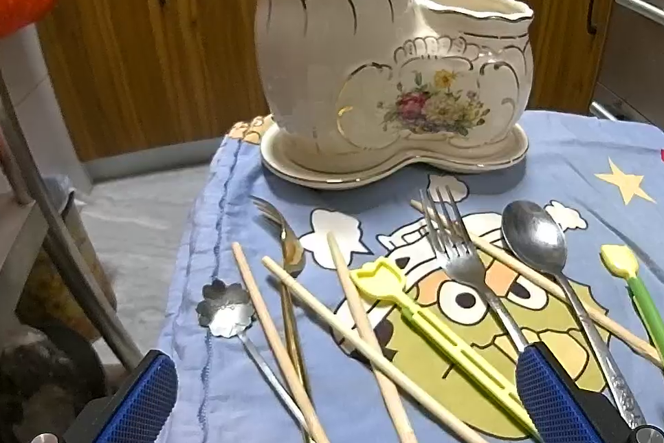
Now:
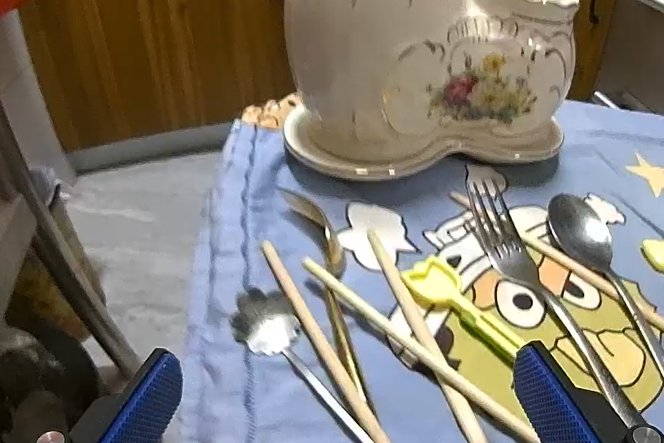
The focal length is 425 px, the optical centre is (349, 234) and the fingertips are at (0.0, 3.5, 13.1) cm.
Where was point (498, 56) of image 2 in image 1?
[448, 72]
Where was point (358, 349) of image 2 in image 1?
[303, 337]
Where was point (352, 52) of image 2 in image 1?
[309, 74]
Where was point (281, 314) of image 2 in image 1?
[240, 303]
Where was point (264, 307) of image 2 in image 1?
[226, 297]
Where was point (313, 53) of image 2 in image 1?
[276, 76]
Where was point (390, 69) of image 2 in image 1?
[341, 89]
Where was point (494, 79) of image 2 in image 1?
[446, 94]
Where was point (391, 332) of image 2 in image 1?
[333, 323]
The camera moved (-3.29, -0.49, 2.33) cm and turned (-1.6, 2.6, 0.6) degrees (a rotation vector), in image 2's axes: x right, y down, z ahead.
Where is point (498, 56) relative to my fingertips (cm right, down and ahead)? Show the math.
In image 1: (448, 72)
Lens distortion: too large to triangulate
Depth by eye ≈ 19.7 cm
Right of the camera ≈ 7.8 cm
Down from the camera ≈ -9.2 cm
Offset = (right, down, depth) - fingertips = (7.8, -9.2, 19.7) - (0.0, 3.5, 13.1) = (7.8, -12.7, 6.6) cm
Would closing now pinch that exact spot? no
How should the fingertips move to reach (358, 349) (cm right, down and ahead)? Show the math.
In image 1: (303, 337)
Lens distortion: small
Corrected for the turn = (303, 337) rotated by (1.6, -2.6, -0.6) degrees = (285, 326)
Disparity in x = 285 - 358 = -73 px
Pixels from centre = 285 - 349 = -64 px
Depth = (focal length · move right - pixels from centre · move ahead) / disparity = (425 · (-3.29) - (-64) · 2.33) / (-73) = (-1398.25 - (-149.12)) / (-73) = -1249.13 / (-73) = 17.1 cm
Right of the camera ≈ 0.4 cm
Down from the camera ≈ 4.8 cm
Offset = (right, down, depth) - fingertips = (0.4, 4.8, 17.1) - (0.0, 3.5, 13.1) = (0.4, 1.3, 4.0) cm
Would closing now pinch that exact spot? no
